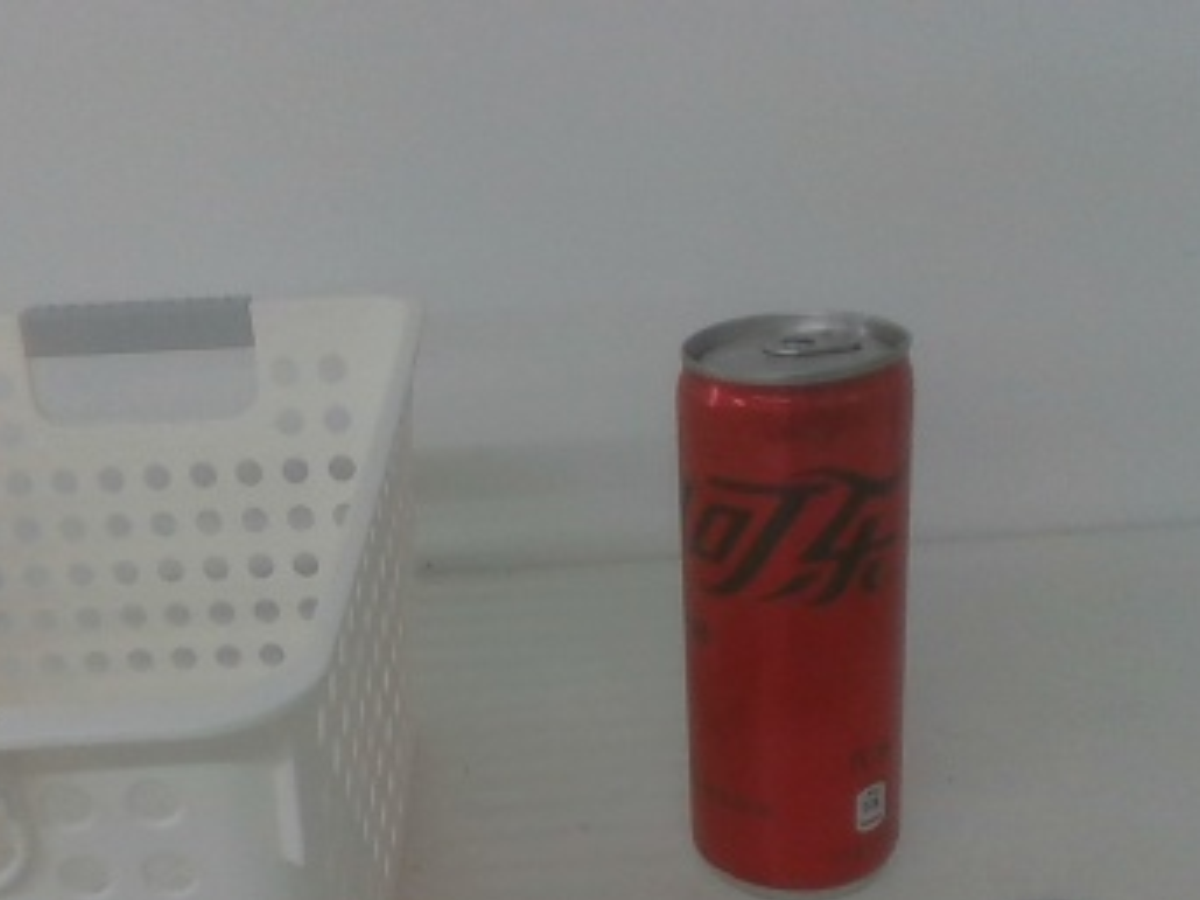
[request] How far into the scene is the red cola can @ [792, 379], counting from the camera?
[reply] 14.1 inches
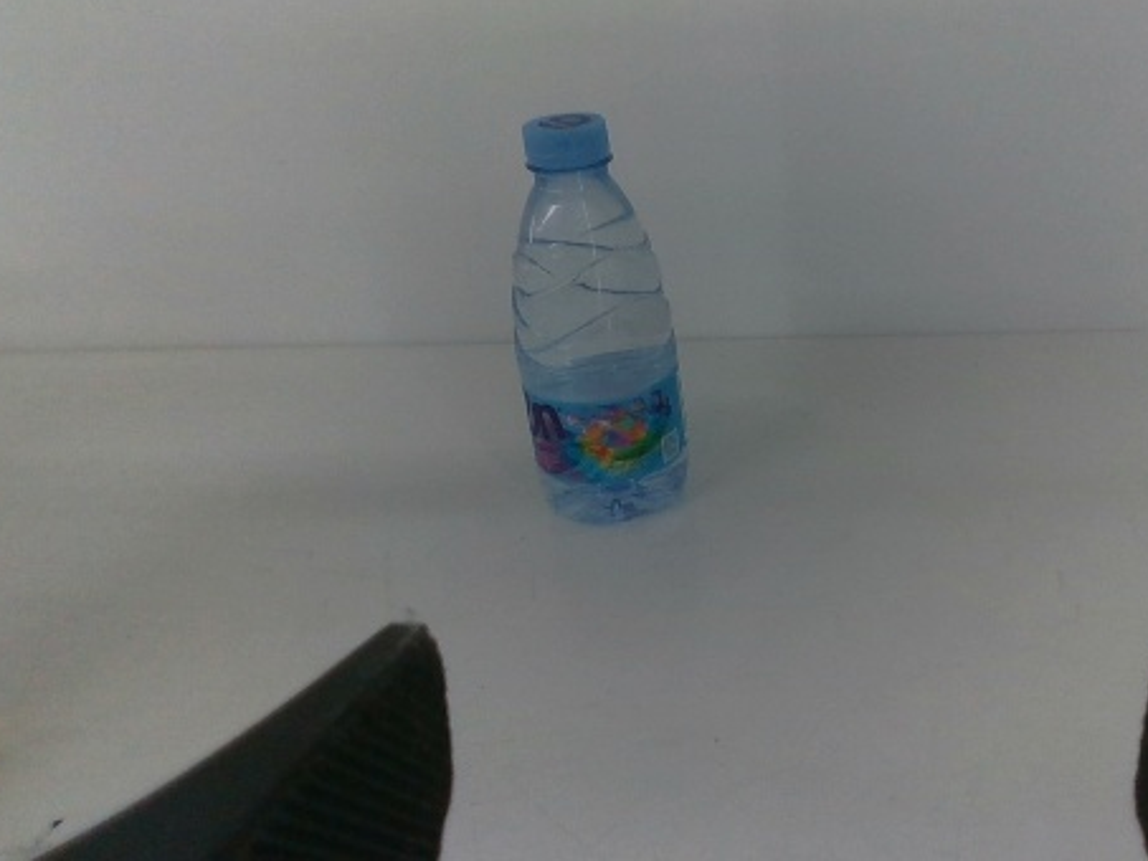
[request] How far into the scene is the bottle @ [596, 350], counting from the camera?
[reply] 17.7 inches
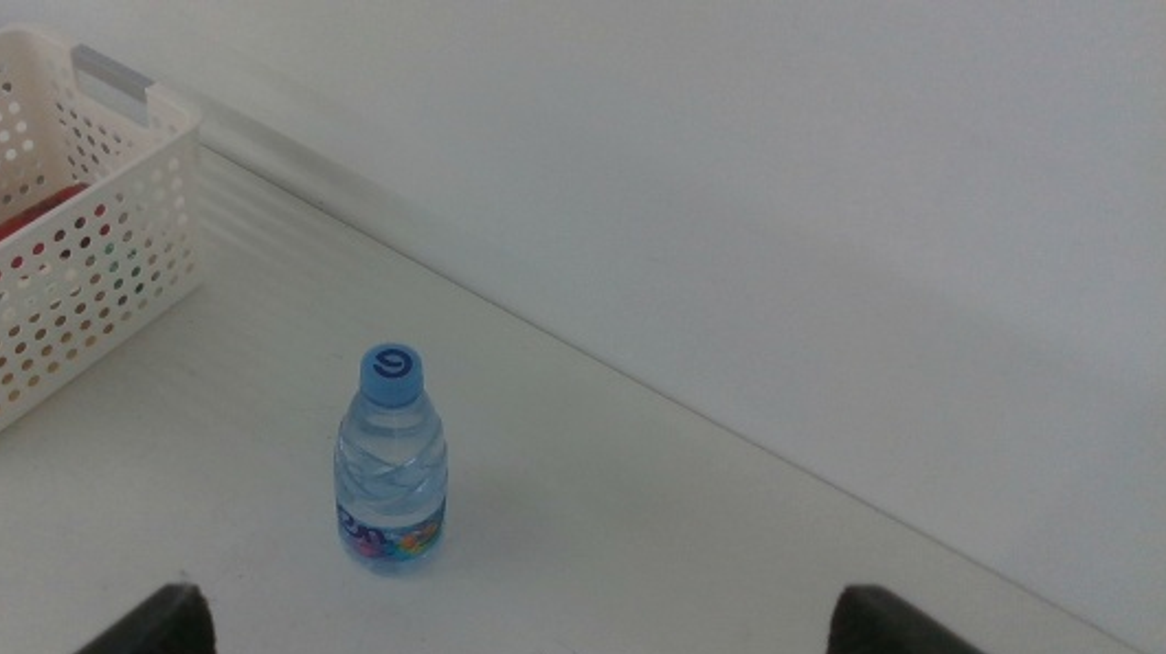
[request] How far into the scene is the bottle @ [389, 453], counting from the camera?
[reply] 20.3 inches
